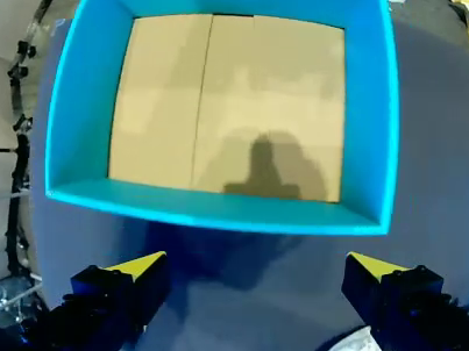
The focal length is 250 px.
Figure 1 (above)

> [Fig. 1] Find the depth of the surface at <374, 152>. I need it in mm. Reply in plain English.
From the lens, the surface at <374, 152> is about 224 millimeters away.
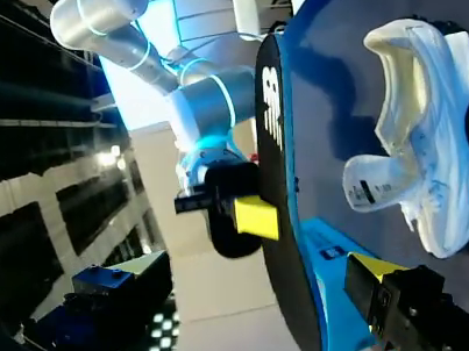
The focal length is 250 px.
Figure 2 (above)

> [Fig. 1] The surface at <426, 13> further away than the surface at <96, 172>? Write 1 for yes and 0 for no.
1
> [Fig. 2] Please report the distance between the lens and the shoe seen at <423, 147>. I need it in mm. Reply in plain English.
From where the picture was taken, the shoe seen at <423, 147> is about 173 millimeters away.
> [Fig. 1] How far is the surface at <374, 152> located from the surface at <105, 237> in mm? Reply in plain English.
In the real scene, the surface at <374, 152> and the surface at <105, 237> are separated by 421 millimeters, point to point.
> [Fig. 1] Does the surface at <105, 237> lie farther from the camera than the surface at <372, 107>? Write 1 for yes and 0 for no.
1
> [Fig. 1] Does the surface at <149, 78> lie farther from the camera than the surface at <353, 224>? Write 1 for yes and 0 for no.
1
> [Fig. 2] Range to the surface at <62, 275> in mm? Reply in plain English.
The surface at <62, 275> is at a depth of 3734 millimeters.
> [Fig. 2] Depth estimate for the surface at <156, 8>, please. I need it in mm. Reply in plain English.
From the lens, the surface at <156, 8> is about 1373 millimeters away.
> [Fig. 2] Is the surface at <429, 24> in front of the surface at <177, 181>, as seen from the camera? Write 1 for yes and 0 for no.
1
